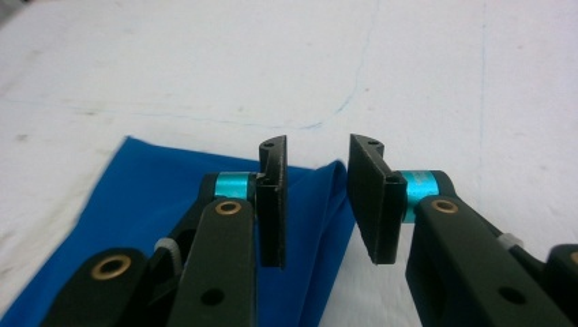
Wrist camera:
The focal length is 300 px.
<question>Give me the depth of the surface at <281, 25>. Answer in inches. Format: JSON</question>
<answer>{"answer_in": 9.9}</answer>
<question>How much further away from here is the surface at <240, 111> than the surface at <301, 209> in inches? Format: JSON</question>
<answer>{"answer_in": 2.6}</answer>
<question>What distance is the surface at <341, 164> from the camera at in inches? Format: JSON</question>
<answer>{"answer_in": 6.0}</answer>
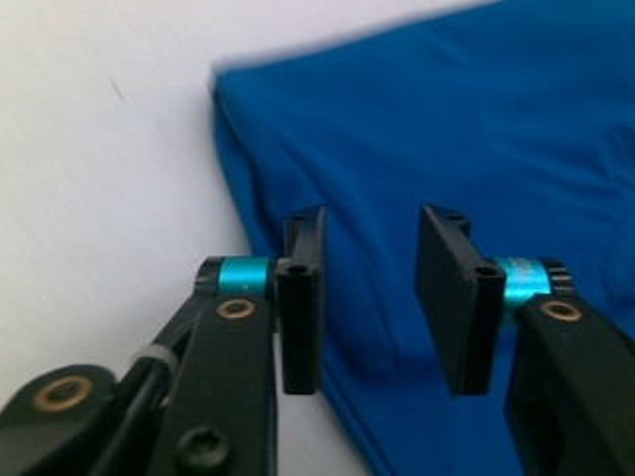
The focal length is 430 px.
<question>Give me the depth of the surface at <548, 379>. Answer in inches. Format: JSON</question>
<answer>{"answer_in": 2.5}</answer>
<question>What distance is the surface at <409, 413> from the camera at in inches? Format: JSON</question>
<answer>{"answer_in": 4.9}</answer>
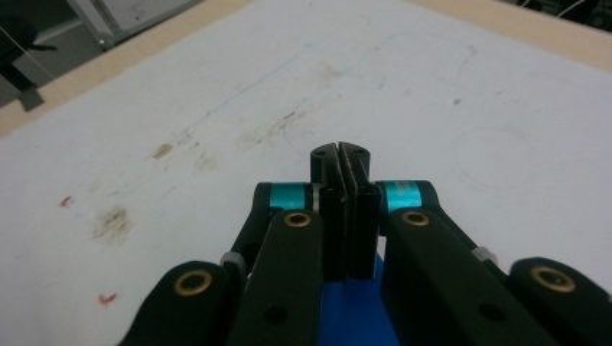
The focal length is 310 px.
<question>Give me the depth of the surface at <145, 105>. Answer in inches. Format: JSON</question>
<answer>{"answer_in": 11.5}</answer>
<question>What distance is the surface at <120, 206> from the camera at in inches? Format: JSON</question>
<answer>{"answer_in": 8.9}</answer>
